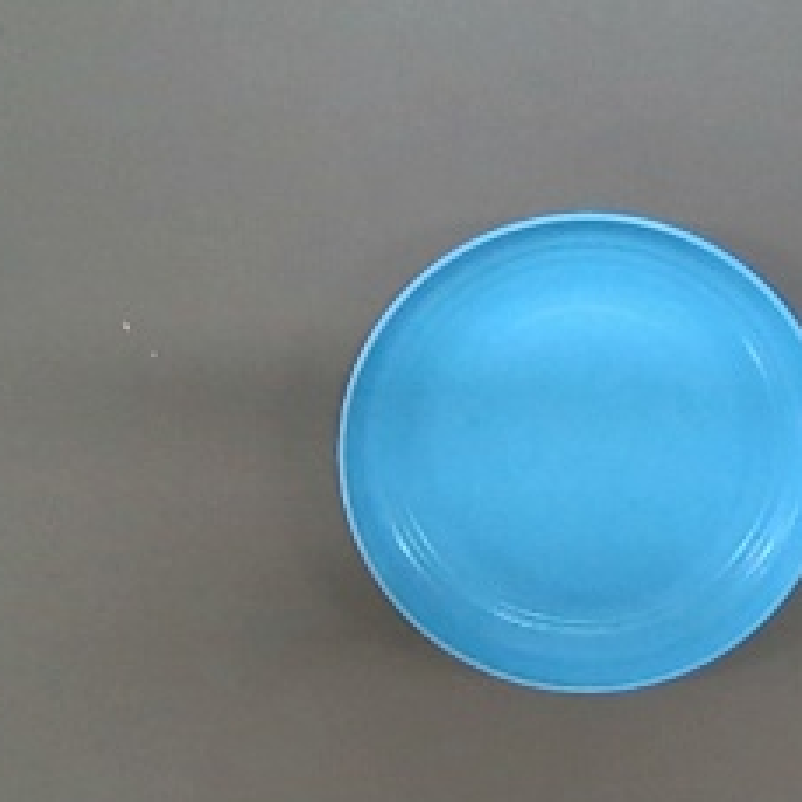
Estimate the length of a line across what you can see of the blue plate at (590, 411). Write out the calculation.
Real span: about 19.5 cm
Opposite edges: (588, 215), (588, 691)
Span in the image = 691 - 215 = 476 px
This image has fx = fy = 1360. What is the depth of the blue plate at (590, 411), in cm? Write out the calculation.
Depth = focal length * real span / span in the image = 1360 * 19.5 / 476 = 55.7 cm
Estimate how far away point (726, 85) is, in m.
0.527
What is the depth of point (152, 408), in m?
0.563
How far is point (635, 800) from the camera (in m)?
0.599
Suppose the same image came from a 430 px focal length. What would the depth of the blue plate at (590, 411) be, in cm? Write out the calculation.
Depth = focal length * real span / span in the image = 430 * 19.5 / 476 = 17.6 cm
